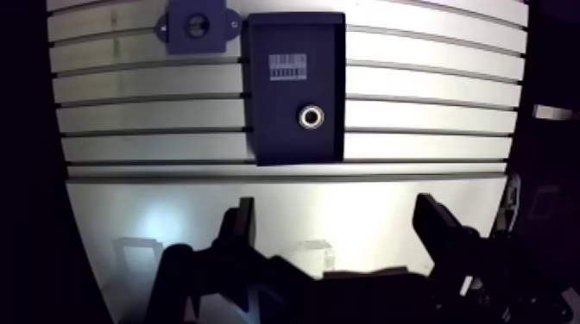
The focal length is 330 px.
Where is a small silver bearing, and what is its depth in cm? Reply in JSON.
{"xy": [311, 116], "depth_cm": 46.4}
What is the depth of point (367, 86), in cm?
45.9
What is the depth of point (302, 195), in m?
0.512
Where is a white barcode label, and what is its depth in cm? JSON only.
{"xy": [288, 70], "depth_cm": 43.9}
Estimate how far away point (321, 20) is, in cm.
39.3
